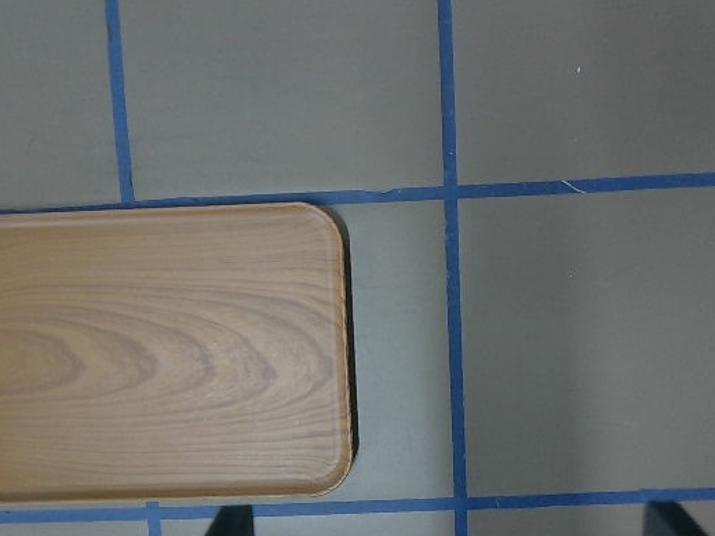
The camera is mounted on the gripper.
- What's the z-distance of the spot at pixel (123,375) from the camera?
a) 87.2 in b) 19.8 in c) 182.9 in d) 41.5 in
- b
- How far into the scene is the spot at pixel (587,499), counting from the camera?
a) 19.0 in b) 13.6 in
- a
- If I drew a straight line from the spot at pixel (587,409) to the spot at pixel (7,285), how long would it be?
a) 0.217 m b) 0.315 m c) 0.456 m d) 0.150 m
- c
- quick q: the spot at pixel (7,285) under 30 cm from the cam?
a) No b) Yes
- a
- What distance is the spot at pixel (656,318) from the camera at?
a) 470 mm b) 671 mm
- a
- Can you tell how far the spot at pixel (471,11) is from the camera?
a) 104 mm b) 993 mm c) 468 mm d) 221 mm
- c
